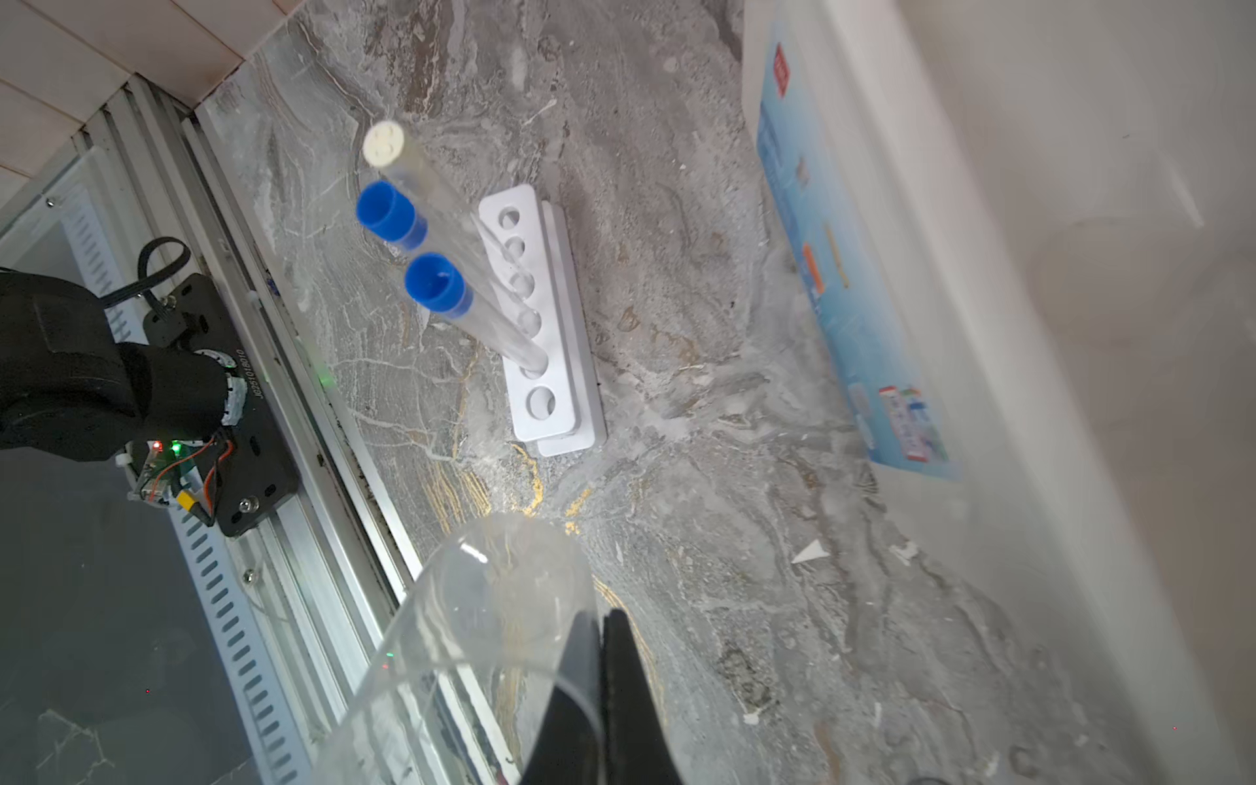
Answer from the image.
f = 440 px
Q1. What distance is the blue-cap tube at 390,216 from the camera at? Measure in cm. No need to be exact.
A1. 14cm.

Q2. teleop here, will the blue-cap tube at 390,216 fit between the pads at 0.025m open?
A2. Yep.

